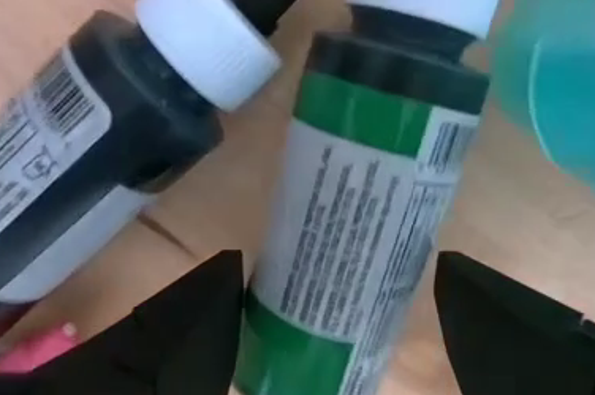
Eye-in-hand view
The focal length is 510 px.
Horizontally speaking, is the black bottle at [51, 196] between the green bottle at [366, 226] and the left edge of the image? yes
Imagine wiping the image blank with a sideways stroke beginning at the right border. Does the black bottle at [51, 196] vanish ahead of the centre point? no
